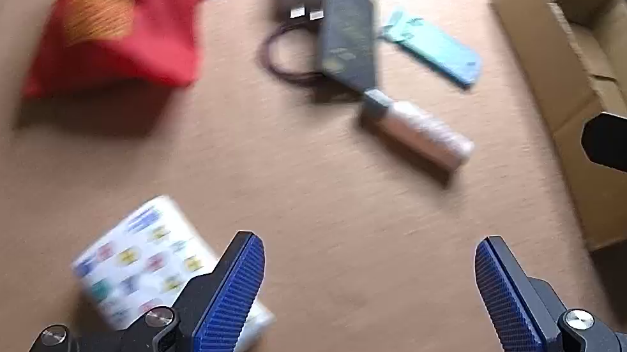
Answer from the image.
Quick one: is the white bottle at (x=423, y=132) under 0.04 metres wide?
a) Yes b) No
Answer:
a) Yes
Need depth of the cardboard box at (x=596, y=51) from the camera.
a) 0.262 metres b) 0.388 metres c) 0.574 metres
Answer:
b) 0.388 metres
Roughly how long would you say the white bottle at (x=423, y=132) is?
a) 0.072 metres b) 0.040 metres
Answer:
a) 0.072 metres
